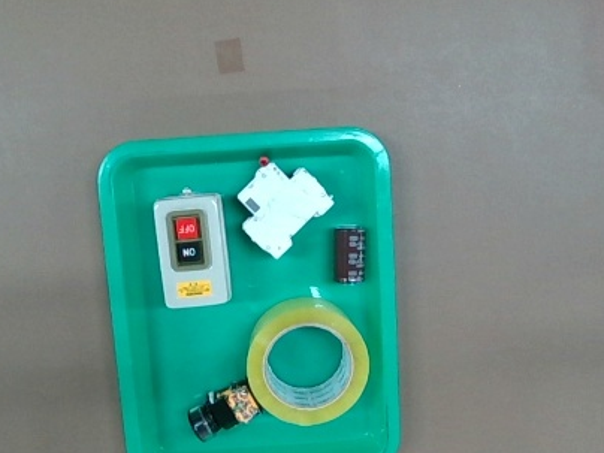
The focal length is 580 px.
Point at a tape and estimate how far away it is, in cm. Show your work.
Position in the image: (326, 401)
Edge pixels: (247, 361), (368, 361)
Span in the image = 368 - 247 = 121 px
True span ≈ 11.0 cm
Distance = focal length * true span / span in the image = 580 * 11.0 / 121 = 52.7 cm
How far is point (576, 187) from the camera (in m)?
0.56
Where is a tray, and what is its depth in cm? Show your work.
Position in the image: (177, 356)
Edge pixels: (113, 316), (395, 297)
Span in the image = sqrt((395 - 113)^2 + (316 - 297)^2) = 283 px
True span ≈ 26.4 cm
Distance = focal length * true span / span in the image = 580 * 26.4 / 283 = 54.1 cm
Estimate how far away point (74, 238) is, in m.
0.56
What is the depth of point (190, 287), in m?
0.51
